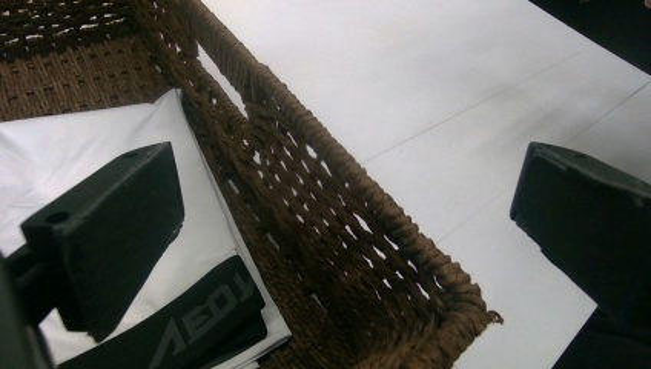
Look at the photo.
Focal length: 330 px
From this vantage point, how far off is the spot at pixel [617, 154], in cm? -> 37.3
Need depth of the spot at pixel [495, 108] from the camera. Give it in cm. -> 37.7
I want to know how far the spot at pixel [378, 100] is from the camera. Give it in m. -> 0.345
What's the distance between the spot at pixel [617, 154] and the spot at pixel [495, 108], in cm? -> 14.7
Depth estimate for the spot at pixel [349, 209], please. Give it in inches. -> 5.8
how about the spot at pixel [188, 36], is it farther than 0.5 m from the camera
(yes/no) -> no
